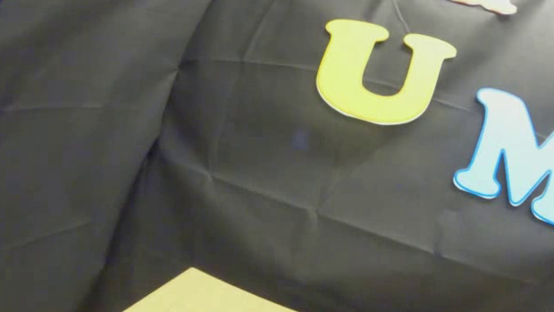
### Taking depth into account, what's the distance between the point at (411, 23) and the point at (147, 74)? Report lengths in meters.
They're about 0.835 m apart.

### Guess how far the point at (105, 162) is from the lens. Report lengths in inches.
I'd say 33.3 in.

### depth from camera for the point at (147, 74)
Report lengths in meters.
About 0.895 m from the camera.

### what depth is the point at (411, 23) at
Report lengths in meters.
Looks like 0.675 m.

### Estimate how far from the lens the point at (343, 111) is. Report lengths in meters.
0.719 m or so.

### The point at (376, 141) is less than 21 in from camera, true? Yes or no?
No

